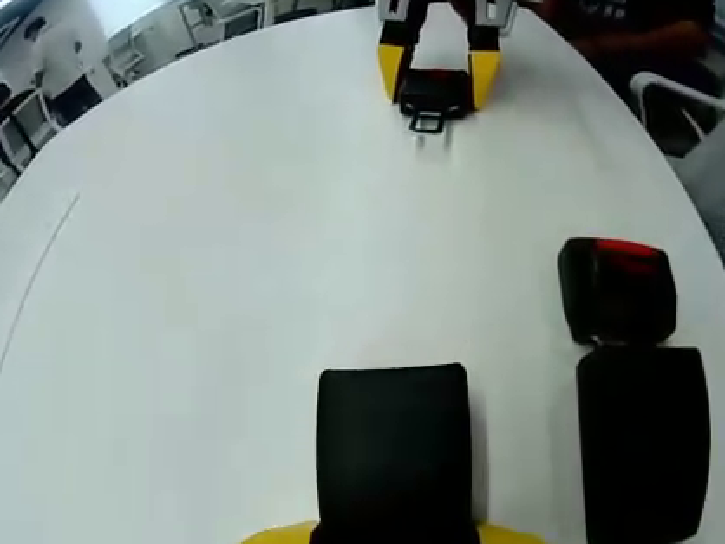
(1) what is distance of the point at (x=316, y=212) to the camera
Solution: approximately 20.3cm
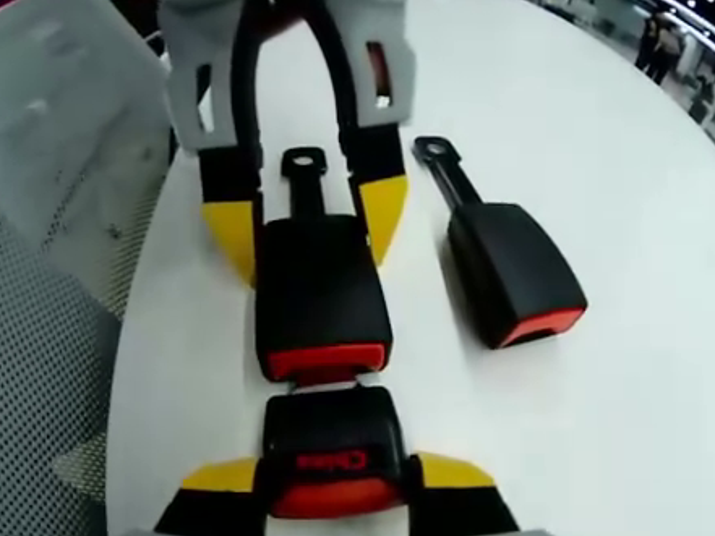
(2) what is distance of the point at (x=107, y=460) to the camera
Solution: approximately 10.3cm
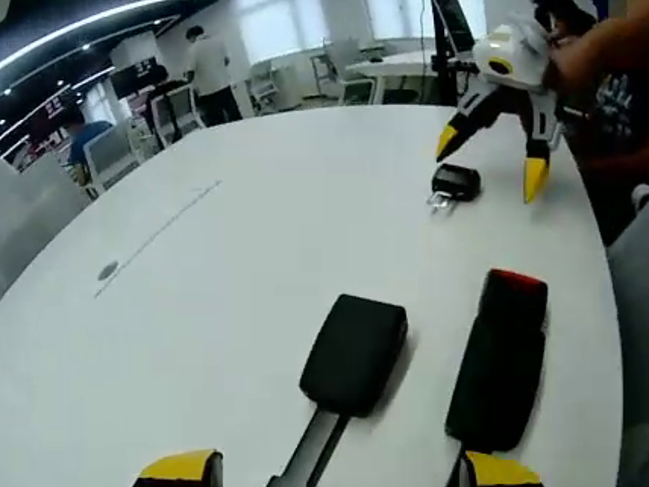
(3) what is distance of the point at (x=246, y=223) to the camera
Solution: approximately 39.2cm
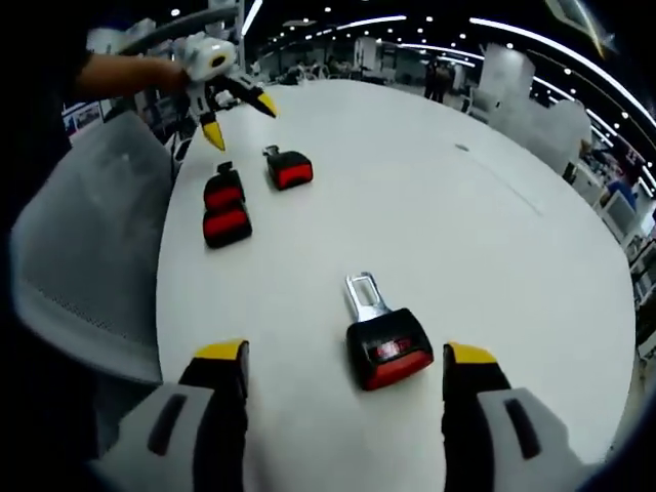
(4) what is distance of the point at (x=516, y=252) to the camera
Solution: approximately 20.4cm
